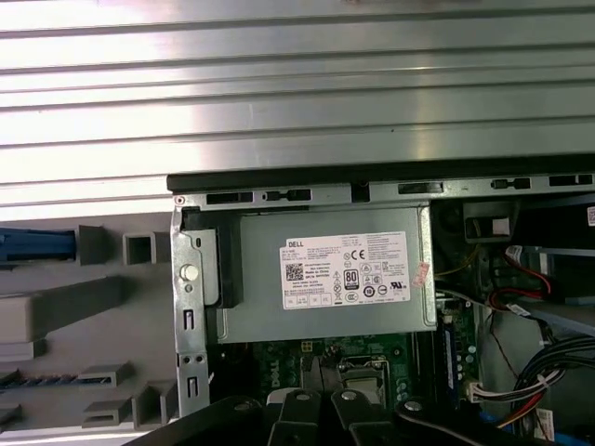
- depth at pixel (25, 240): 273 millimeters
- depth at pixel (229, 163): 382 millimeters
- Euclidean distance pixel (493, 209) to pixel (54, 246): 337 millimeters
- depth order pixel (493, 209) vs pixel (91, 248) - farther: pixel (91, 248)
